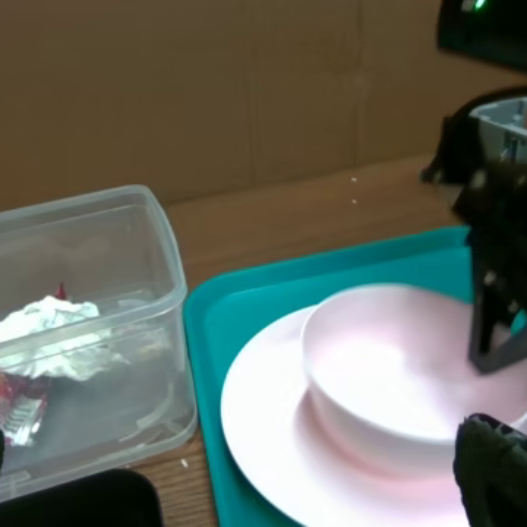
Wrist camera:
- Are your fingers closer to the bowl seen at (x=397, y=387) or the pink plate seen at (x=328, y=492)?
- The pink plate
